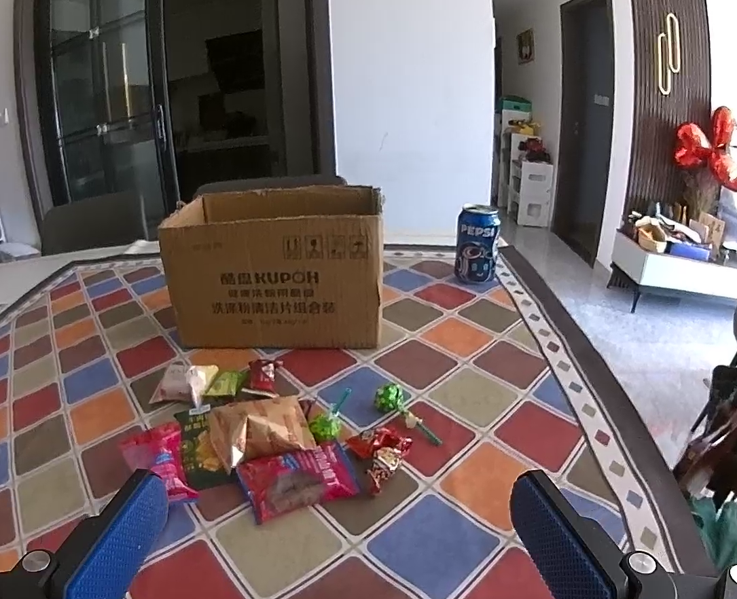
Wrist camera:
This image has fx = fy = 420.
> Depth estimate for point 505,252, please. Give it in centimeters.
74.6cm
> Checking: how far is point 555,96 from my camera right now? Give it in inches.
123.1in
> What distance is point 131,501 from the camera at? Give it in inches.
3.1in
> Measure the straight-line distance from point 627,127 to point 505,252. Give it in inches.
85.3in
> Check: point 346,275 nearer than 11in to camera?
no
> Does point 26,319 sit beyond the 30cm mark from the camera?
yes
